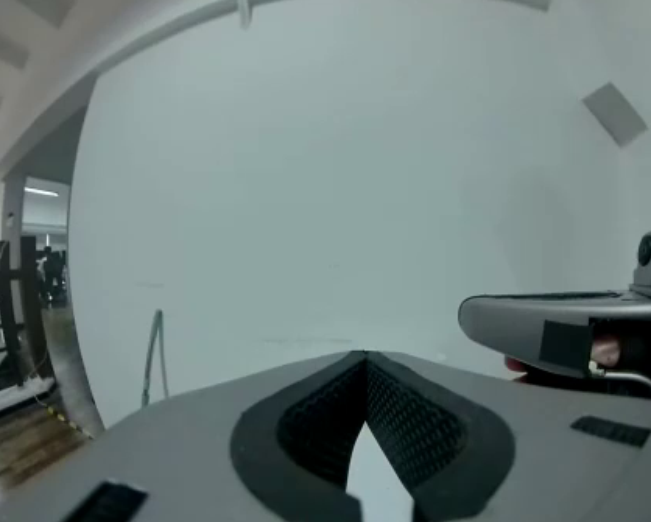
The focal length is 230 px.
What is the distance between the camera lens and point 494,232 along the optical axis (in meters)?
0.521

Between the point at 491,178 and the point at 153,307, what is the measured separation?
115.8 centimetres

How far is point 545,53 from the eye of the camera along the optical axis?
41.3cm

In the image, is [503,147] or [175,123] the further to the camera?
[175,123]

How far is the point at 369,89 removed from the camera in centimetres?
56.0

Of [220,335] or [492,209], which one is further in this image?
[220,335]

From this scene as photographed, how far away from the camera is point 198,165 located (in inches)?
27.07

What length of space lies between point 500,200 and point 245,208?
71.6 centimetres

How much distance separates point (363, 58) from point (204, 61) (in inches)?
23.65

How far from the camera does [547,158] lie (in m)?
0.465

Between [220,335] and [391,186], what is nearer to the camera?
[391,186]

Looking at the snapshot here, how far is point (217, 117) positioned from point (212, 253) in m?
0.437

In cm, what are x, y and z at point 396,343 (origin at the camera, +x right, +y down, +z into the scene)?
(18.3, 22.3, 59.4)

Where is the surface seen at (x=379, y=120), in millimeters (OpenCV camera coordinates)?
(139, -384, 563)

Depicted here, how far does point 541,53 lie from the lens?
418 mm

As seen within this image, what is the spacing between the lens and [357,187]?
0.589m

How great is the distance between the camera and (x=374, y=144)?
0.571 m

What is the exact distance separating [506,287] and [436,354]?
0.265 metres

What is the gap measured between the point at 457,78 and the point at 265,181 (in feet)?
2.122

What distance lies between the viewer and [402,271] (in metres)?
0.580

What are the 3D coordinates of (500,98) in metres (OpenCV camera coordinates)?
(0.507, -0.478, 0.479)
